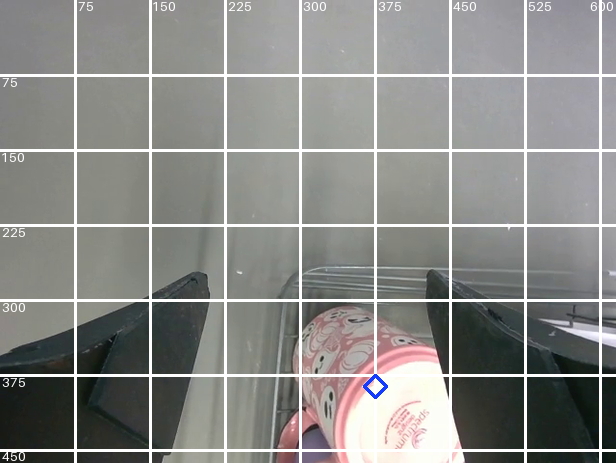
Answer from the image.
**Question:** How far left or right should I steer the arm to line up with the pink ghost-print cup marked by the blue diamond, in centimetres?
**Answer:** right 3.2 centimeters

